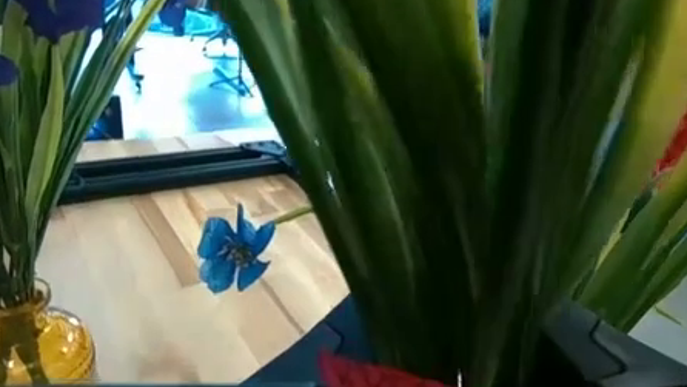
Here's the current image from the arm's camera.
In the wrist view, how should the gripper be shifted to sit in line with the yellow vase?
A) 205 mm to the left, 106 mm down
B) 205 mm to the left, 106 mm up
C) 205 mm to the right, 106 mm down
D) 205 mm to the right, 106 mm up
-> A
What is the depth gap between the gripper fingertips and the yellow vase, along the approach direction only?
A) 527 mm
B) 246 mm
C) 54 mm
D) 115 mm
-> D
